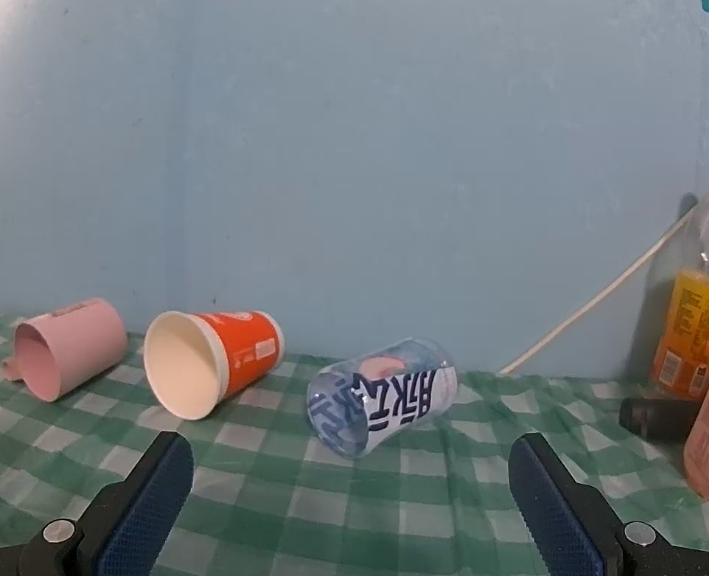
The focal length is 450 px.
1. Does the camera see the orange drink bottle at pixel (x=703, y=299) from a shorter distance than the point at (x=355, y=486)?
no
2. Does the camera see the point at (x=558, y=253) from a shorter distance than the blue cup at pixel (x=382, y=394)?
no
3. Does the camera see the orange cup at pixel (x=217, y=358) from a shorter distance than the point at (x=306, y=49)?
yes
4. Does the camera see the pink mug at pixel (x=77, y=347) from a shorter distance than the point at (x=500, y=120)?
yes
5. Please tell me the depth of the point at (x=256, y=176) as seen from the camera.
44 cm
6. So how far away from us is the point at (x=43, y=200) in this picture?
46 cm
